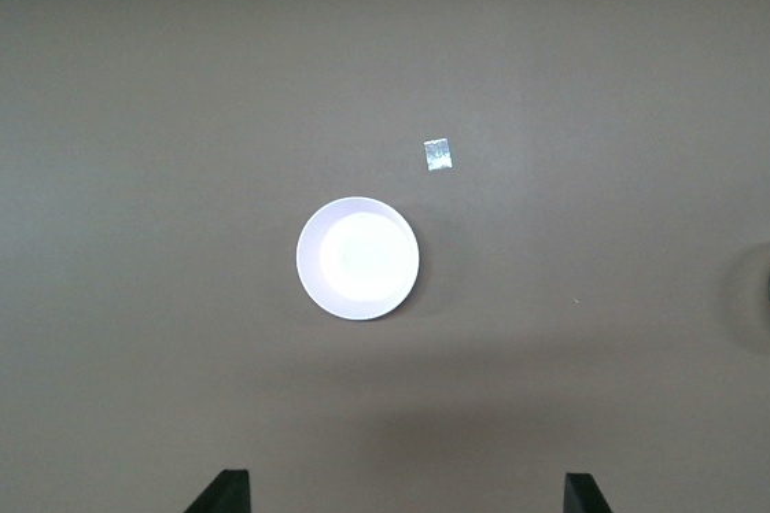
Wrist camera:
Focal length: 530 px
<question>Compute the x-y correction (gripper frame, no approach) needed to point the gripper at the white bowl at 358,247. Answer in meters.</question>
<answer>Jog 0.079 meters to the left and 0.063 meters up.</answer>
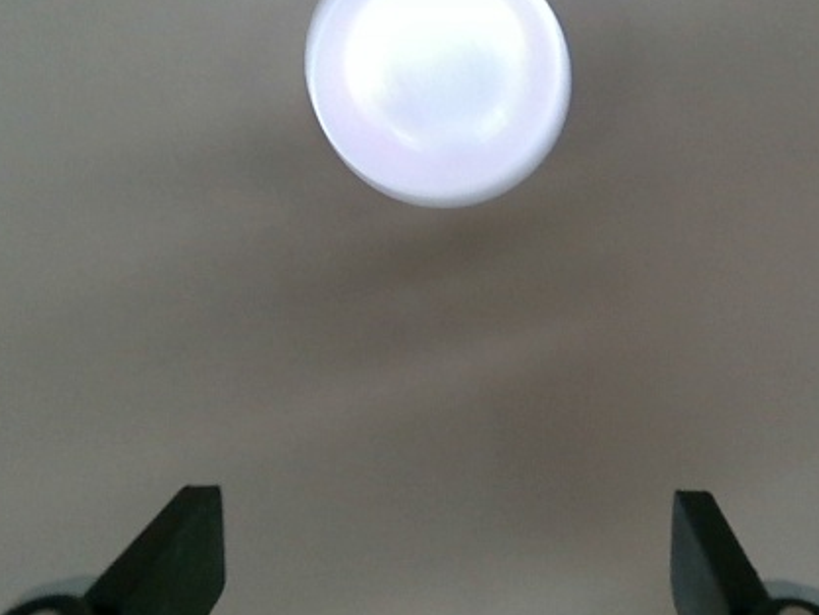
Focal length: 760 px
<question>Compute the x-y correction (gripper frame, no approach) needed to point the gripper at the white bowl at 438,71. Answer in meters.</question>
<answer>Jog 0.021 meters to the left and 0.117 meters up.</answer>
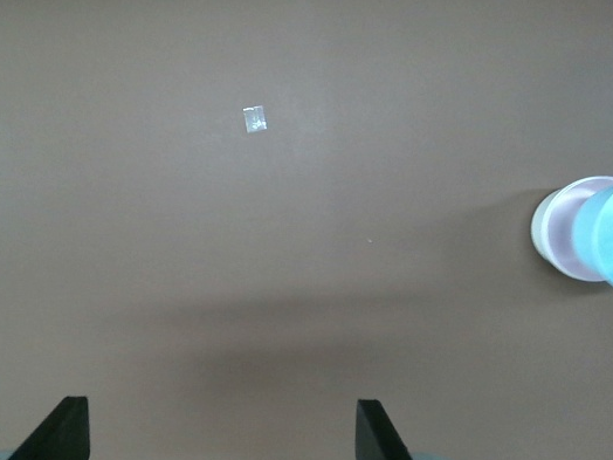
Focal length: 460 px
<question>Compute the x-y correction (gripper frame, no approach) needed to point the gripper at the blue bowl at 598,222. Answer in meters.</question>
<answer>Jog 0.338 meters to the right and 0.052 meters up.</answer>
